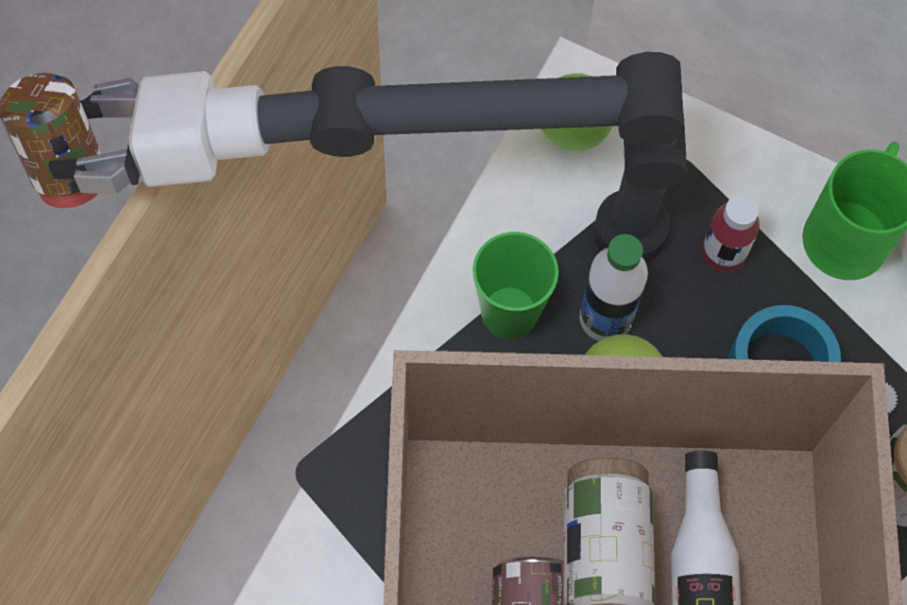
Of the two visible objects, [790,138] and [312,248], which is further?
[312,248]

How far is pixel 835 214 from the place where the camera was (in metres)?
1.489

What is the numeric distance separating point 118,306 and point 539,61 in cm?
107.0

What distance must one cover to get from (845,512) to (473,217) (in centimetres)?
46.6

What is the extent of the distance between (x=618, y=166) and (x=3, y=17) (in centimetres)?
119.9

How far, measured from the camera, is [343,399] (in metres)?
2.209

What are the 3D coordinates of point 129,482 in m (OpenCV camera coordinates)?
(-0.360, 0.200, 1.790)

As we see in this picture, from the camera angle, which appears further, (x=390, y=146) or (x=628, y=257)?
(x=390, y=146)

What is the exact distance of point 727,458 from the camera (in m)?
1.507

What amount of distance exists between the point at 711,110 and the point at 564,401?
1.372 feet

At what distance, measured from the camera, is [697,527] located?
1.430 meters

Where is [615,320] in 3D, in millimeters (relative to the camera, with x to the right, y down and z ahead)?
(151, 17, 1498)

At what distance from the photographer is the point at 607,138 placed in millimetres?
1634

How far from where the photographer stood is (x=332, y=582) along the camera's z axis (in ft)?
4.796

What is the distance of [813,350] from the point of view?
153.9 centimetres

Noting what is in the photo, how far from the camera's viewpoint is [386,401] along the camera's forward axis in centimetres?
152.5

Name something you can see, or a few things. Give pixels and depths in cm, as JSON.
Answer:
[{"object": "cup", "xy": [513, 282], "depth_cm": 155.5}, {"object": "jar", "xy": [48, 133], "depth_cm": 136.2}]

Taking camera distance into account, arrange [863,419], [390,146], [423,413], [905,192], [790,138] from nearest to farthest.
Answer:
[863,419] < [423,413] < [905,192] < [790,138] < [390,146]
